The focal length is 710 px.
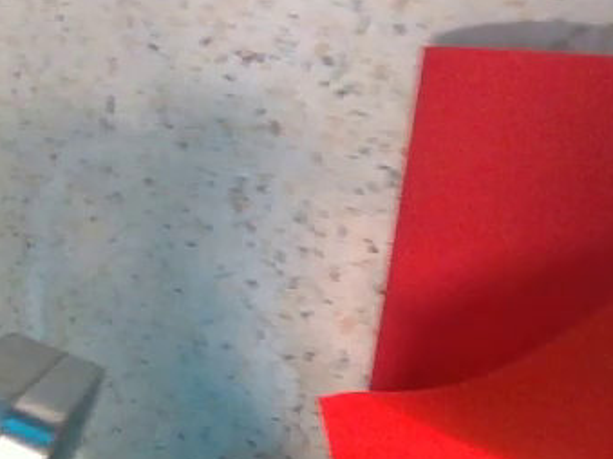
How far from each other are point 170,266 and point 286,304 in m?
0.05

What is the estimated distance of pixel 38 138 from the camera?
0.25 metres

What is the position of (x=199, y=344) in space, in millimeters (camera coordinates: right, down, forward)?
(-30, 32, 195)

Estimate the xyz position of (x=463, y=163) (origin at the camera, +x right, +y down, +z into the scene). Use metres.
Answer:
(0.029, -0.012, 0.136)

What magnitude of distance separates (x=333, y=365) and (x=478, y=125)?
0.06m

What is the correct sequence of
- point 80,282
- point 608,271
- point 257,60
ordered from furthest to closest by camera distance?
point 80,282, point 257,60, point 608,271

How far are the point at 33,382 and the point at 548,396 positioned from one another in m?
0.10

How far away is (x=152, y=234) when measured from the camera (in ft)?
0.68

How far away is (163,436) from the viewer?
0.21m

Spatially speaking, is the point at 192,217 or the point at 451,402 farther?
the point at 192,217

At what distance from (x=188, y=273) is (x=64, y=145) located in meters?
0.08

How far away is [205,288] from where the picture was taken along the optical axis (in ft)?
0.63

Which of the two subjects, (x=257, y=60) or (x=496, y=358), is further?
(x=257, y=60)

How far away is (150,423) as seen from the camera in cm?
21.5

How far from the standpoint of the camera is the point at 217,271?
0.19 metres

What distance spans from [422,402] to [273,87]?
80 mm

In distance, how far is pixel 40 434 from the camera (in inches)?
4.64

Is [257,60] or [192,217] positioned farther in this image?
[192,217]

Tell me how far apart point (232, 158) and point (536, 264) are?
0.08 meters

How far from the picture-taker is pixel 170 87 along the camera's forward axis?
0.20m

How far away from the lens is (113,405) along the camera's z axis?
0.23m

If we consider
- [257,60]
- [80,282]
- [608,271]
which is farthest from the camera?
[80,282]

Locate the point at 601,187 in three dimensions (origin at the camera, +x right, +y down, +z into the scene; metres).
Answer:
(0.048, -0.007, 0.120)
